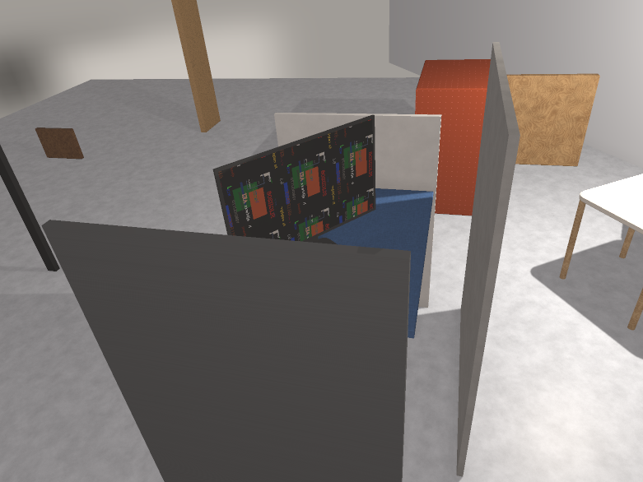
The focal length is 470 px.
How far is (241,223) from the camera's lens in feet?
4.153

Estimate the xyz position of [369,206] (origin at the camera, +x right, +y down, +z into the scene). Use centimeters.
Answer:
(15.9, -11.6, 154.7)

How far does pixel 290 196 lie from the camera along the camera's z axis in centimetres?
132.8

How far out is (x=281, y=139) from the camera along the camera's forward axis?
6.154 ft

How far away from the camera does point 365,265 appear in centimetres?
68.1

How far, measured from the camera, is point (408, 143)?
1749 mm

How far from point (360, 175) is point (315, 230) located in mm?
223

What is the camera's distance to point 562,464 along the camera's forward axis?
151.4 centimetres

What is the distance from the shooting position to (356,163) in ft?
4.697

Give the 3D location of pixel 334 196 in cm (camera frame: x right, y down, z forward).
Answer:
(4.1, -13.8, 143.3)

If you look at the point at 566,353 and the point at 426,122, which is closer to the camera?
the point at 426,122

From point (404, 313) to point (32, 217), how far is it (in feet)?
7.895

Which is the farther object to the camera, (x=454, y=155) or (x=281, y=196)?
(x=454, y=155)

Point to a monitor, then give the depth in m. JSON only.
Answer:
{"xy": [301, 185], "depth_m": 1.337}

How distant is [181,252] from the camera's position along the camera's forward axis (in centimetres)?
76.4

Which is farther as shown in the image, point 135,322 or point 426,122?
point 426,122

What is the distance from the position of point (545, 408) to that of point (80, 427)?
5.660ft

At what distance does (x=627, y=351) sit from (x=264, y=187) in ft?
5.316
